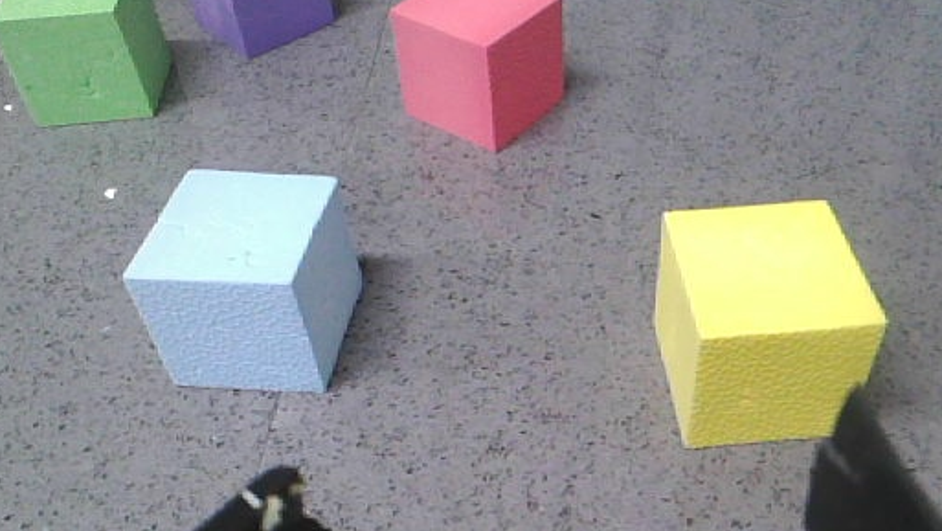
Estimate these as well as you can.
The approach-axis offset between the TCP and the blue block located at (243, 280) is 7.5 in.
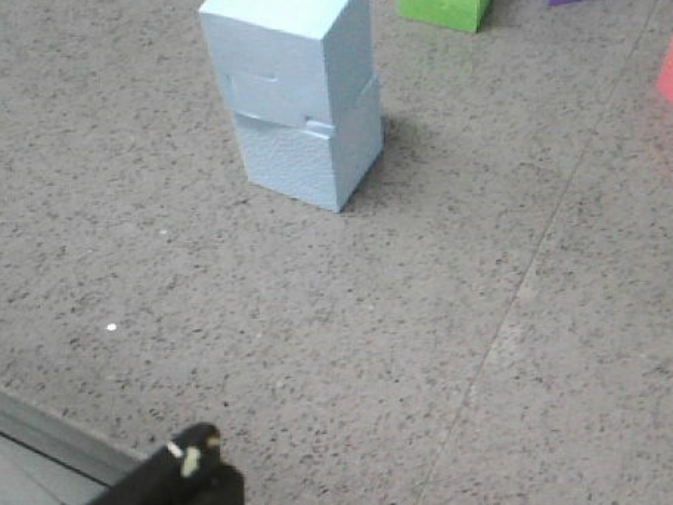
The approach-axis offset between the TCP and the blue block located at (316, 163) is 11.4 in.
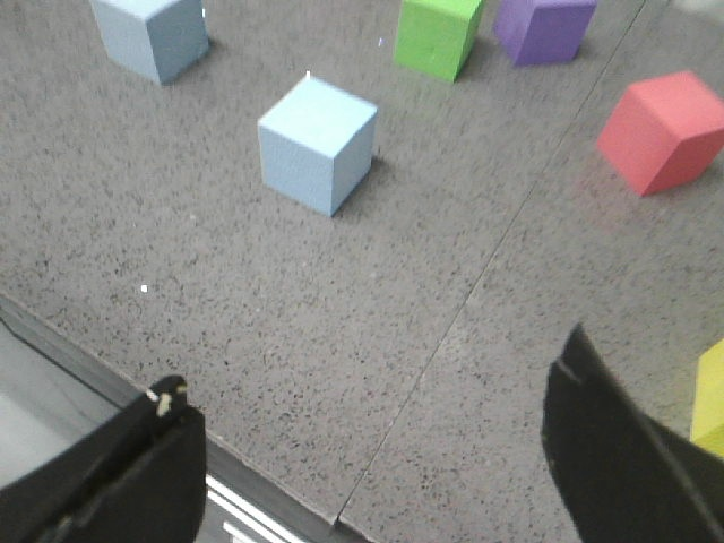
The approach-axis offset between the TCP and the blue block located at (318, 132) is 10.7 in.
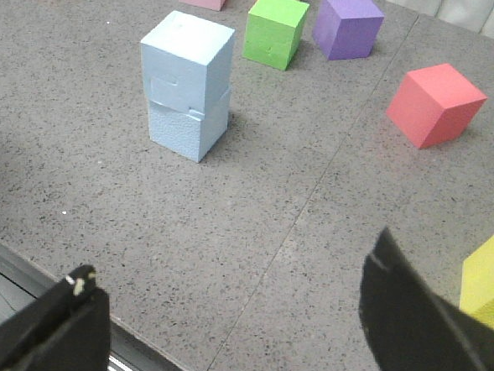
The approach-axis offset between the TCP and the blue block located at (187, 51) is 9.9 in.
